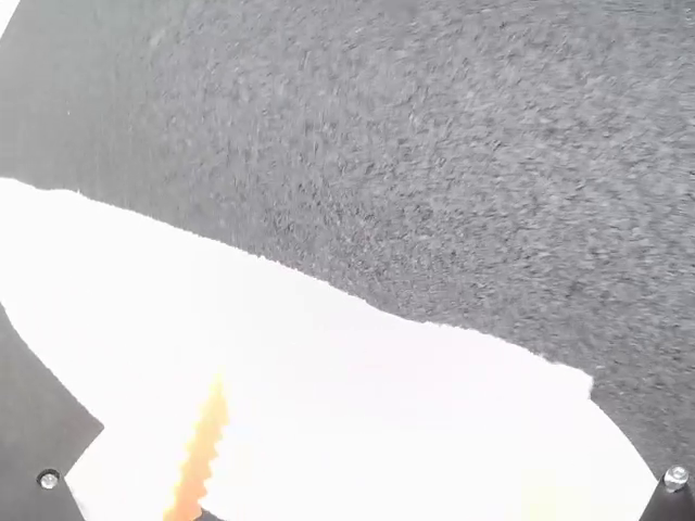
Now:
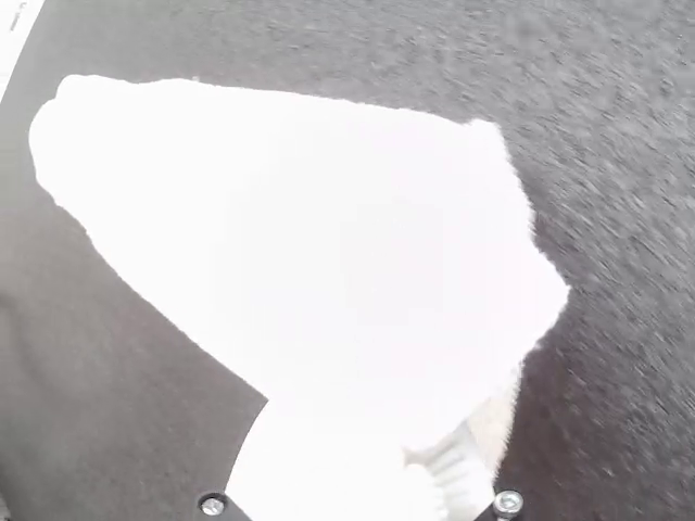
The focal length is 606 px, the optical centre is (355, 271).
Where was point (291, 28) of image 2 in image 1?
[146, 141]
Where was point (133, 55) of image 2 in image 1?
[36, 167]
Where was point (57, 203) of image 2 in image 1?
out of view
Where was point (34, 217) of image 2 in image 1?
out of view
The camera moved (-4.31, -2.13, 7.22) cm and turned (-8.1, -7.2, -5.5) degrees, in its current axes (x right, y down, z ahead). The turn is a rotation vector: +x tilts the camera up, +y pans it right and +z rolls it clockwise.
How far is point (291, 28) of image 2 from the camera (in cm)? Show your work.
Same point in image 1: (146, 141)
Lens distortion: too large to triangulate
Estimated depth ≈ 25.8 cm
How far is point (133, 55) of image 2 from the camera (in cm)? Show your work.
Same point in image 1: (36, 167)
Lens distortion: too large to triangulate
Estimated depth ≈ 34.4 cm
